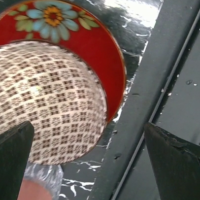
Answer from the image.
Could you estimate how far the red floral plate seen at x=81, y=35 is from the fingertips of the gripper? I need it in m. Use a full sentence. Measured from the fingertips, the red floral plate seen at x=81, y=35 is 0.09m away.
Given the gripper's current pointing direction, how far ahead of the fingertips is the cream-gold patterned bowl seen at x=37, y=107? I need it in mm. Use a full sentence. Measured along the approach axis, the fingertips are short of the cream-gold patterned bowl seen at x=37, y=107 by 15mm.
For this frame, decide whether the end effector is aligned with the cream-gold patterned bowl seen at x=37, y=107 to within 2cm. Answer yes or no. no
